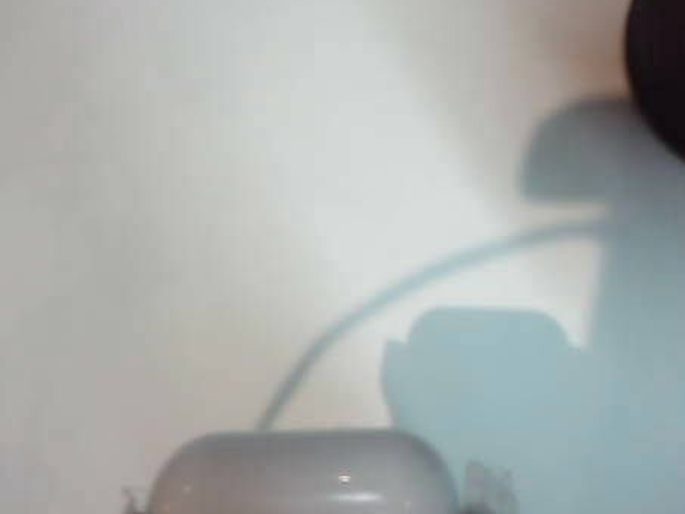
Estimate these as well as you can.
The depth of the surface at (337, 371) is 20.3 centimeters.
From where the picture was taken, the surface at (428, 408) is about 19.1 centimeters away.
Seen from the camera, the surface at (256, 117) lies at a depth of 22.7 centimeters.
